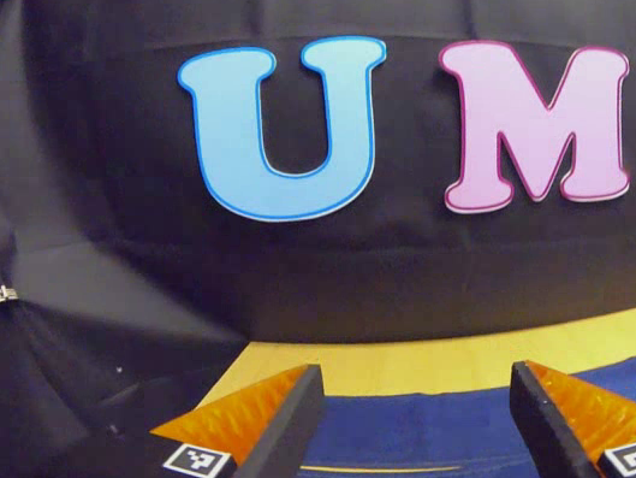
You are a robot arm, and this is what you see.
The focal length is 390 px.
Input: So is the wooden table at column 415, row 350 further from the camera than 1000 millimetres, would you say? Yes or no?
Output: No
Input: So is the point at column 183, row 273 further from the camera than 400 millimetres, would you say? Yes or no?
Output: Yes
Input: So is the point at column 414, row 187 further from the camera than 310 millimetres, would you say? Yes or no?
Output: Yes
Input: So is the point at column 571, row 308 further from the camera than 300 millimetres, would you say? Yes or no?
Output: Yes
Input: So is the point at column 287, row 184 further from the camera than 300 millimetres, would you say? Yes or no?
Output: Yes
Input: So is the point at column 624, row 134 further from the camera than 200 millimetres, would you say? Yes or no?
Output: Yes
